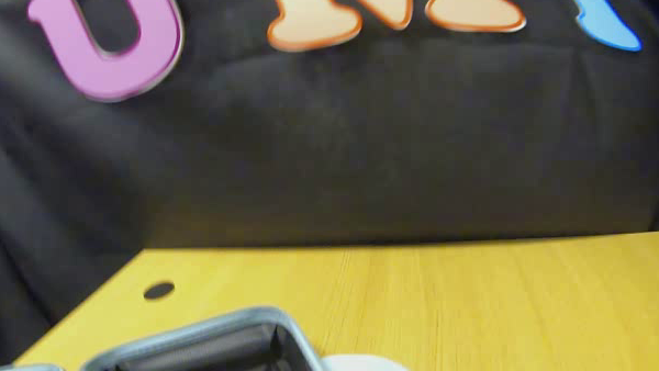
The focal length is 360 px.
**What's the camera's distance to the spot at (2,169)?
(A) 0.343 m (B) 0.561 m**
B

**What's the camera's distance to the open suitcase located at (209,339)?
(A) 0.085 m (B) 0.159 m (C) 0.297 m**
C

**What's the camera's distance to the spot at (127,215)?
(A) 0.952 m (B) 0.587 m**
B

